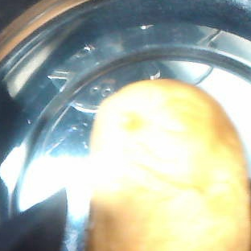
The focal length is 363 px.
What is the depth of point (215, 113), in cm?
10.9
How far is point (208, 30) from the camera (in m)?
0.149
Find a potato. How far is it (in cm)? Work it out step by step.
Location: (169, 187)
Endpoints: (91, 189), (250, 189)
Size in the image = 250 − 91 = 159 px
Real size ≈ 4.4 cm
Distance = focal length × real size ÷ size in the image = 363 × 4.4 ÷ 159 = 10.0 cm
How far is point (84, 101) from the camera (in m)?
0.156
